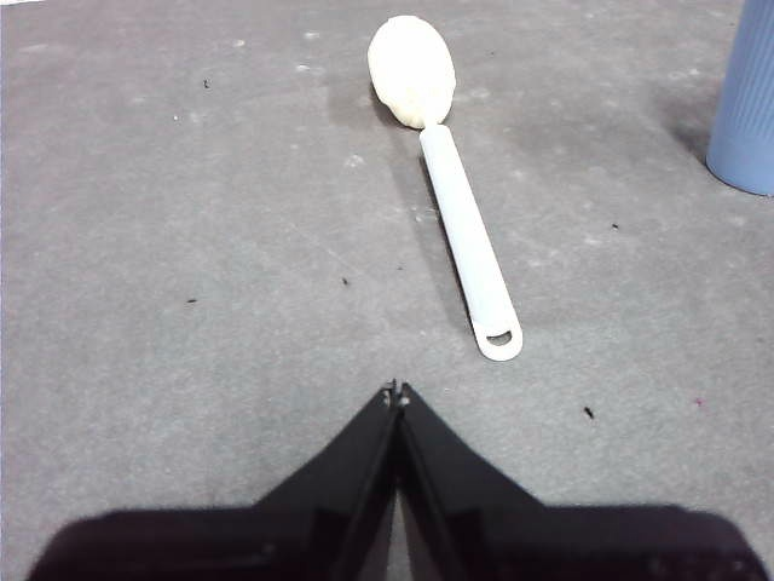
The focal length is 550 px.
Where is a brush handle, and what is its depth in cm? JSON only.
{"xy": [490, 308], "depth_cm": 23.4}
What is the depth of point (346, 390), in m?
0.220
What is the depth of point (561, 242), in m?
0.281
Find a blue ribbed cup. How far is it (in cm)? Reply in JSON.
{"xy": [740, 156], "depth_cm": 29.9}
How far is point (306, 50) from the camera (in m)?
0.476
